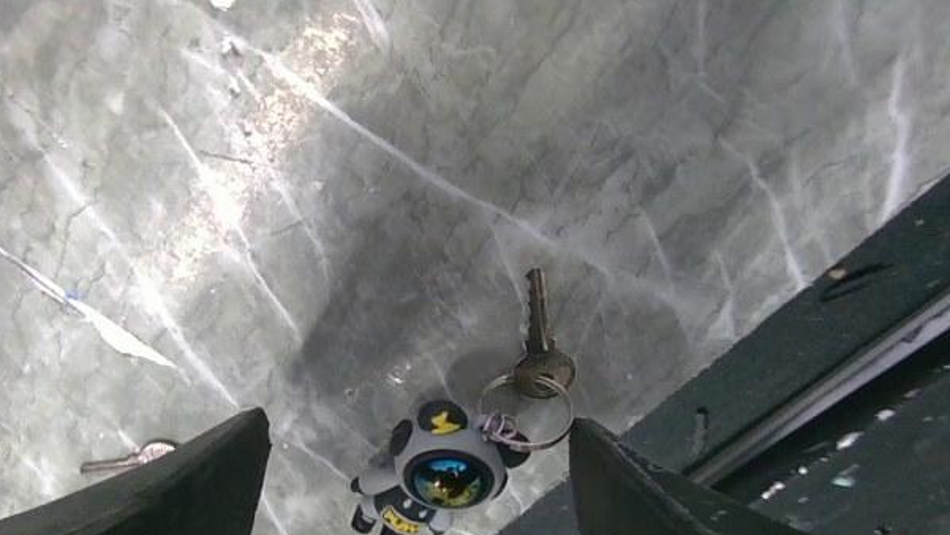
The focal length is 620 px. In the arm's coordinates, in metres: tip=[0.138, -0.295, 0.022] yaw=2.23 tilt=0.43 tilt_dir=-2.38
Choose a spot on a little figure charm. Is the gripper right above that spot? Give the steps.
Little figure charm: pixel (433, 474)
Going straight down, the gripper lands at: (417, 430)
Error right in the image ≈ 0.005 m
Error up in the image ≈ -0.005 m
Image right, in the arm's axes = (cos(yaw), sin(yaw)) = (cos(2.23), sin(2.23)) = (-0.612, 0.790)
Image up, in the arm's axes = (-sin(yaw), cos(yaw)) = (-0.790, -0.612)
Move = error right × image right + error up × image up = 0.005 × (-0.612, 0.790) + (-0.005) × (-0.790, -0.612) = (0.001, 0.007) m
New position = tip + move = (0.138, -0.295) + (0.001, 0.007) = (0.139, -0.288) m
Distance to move = √(0.001² + 0.007²) = 0.007 m
Lined up (within 0.02 m)? 0.007 < 0.02, so yes
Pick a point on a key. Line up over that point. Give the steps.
Key: pixel (539, 344)
Going straight down, the gripper lands at: (417, 430)
Error right in the image ≈ 0.028 m
Error up in the image ≈ 0.019 m
Image right, in the arm's axes = (cos(yaw), sin(yaw)) = (cos(2.23), sin(2.23)) = (-0.612, 0.790)
Image up, in the arm's axes = (-sin(yaw), cos(yaw)) = (-0.790, -0.612)
Move = error right × image right + error up × image up = 0.028 × (-0.612, 0.790) + 0.019 × (-0.790, -0.612) = (-0.032, 0.010) m
New position = tip + move = (0.138, -0.295) + (-0.032, 0.010) = (0.106, -0.285) m
Distance to move = √((-0.032)² + 0.010²) = 0.034 m
Lined up already (within 0.02 m)? 0.034 ≥ 0.02, so no
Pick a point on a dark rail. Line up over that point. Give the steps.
Dark rail: pixel (824, 369)
Going straight down, the gripper lands at: (417, 430)
Error right in the image ≈ 0.106 m
Error up in the image ≈ 0.008 m
Image right, in the arm's axes = (cos(yaw), sin(yaw)) = (cos(2.23), sin(2.23)) = (-0.612, 0.790)
Image up, in the arm's axes = (-sin(yaw), cos(yaw)) = (-0.790, -0.612)
Move = error right × image right + error up × image up = 0.106 × (-0.612, 0.790) + 0.008 × (-0.790, -0.612) = (-0.071, 0.079) m
New position = tip + move = (0.138, -0.295) + (-0.071, 0.079) = (0.067, -0.216) m
Distance to move = √((-0.071)² + 0.079²) = 0.106 m
Lined up already (within 0.02 m)? 0.106 ≥ 0.02, so no
